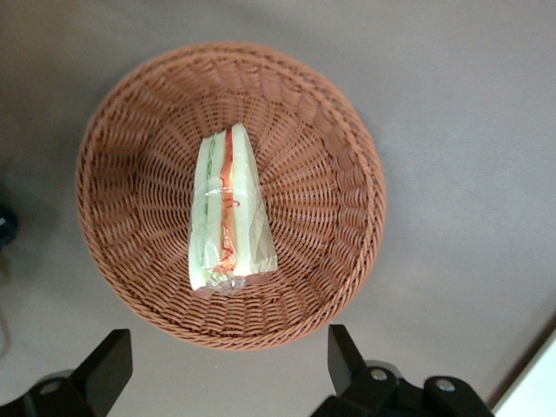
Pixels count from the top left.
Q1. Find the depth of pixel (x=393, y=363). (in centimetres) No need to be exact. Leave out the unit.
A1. 40

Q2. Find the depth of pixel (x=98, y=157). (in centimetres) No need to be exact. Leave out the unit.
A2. 32

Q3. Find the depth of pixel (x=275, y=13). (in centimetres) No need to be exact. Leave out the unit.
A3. 32

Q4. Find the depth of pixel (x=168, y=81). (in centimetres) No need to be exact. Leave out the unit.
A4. 30

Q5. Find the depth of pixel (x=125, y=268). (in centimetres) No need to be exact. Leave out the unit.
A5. 35

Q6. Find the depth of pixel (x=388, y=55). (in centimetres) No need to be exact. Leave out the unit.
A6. 32

